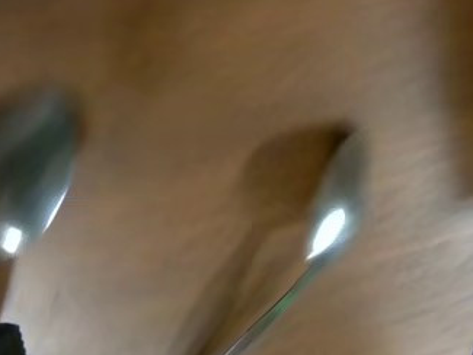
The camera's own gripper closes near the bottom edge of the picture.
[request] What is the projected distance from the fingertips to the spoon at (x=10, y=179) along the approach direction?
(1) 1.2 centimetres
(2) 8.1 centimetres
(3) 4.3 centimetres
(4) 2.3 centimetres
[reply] (3) 4.3 centimetres
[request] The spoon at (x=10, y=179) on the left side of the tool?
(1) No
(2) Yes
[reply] (2) Yes
